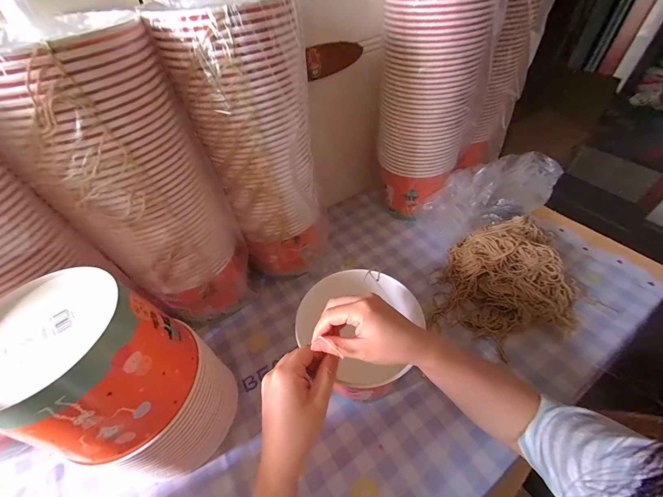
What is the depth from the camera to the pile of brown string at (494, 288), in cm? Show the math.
Opposite edges: (429, 323), (565, 264)
True size across the view: about 26.4 cm
Size in the image = sqrt((565 - 429)^2 + (323 - 264)^2) = 148 px
Focal length: about 280 px
Distance = focal length * true size / size in the image = 280 * 26.4 / 148 = 49.9 cm
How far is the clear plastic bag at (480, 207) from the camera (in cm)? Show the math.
Opposite edges: (417, 224), (558, 163)
True size across the view: about 32.9 cm
Size in the image = sqrt((558 - 417)^2 + (224 - 163)^2) = 154 px
Distance = focal length * true size / size in the image = 280 * 32.9 / 154 = 59.8 cm
